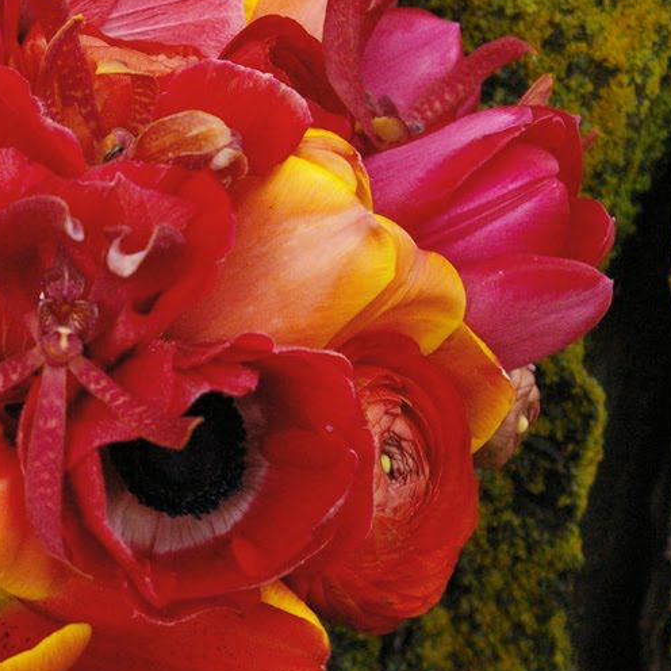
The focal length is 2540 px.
- what's the real distance the point at (111, 410) to the point at (310, 276)
Round it.
- 2 inches
- Calculate the distance from the point at (303, 225) to the black flower center at (188, 463). Round it.
- 2 inches
- Please report the distance between the lens and the black flower center at (188, 463). Round it.
- 18 inches
- depth of the point at (310, 276)
Round it.
- 17 inches
- At what distance from the camera does the point at (303, 225) appear? Round it.
- 17 inches
